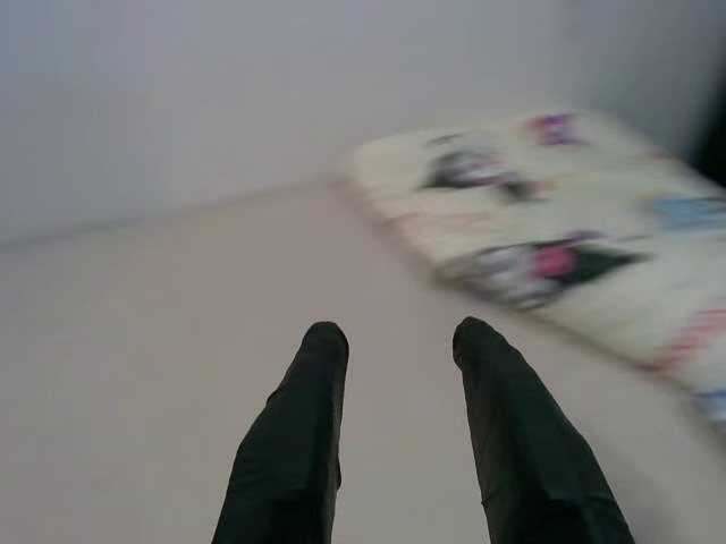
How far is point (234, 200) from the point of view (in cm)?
91.4

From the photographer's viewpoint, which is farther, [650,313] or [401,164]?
[401,164]

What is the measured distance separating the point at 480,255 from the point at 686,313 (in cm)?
25.1

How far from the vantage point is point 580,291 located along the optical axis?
579 millimetres

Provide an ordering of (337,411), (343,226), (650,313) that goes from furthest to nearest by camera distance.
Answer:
(343,226) → (650,313) → (337,411)

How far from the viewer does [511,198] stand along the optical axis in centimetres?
79.6

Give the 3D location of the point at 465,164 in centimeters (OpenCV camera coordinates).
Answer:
(18.9, -20.6, 87.7)

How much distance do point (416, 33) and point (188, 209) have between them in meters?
0.545

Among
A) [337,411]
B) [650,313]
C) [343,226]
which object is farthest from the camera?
[343,226]

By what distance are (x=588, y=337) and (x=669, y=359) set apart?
92mm

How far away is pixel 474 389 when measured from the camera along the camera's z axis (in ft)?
0.296

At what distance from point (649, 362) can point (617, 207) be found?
0.332 m

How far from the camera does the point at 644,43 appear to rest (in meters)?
1.009

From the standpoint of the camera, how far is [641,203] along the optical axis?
800mm

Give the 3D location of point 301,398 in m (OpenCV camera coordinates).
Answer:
(-0.011, 0.020, 0.075)

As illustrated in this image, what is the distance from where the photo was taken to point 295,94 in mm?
835

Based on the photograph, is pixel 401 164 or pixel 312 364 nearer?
pixel 312 364

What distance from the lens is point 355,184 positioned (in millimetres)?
867

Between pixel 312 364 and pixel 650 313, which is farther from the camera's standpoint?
pixel 650 313

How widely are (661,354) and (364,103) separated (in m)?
0.649

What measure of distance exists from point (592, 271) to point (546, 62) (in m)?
0.587

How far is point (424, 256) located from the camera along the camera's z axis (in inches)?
28.07

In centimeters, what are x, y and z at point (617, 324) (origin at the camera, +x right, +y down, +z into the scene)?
(31.2, 6.4, 56.8)
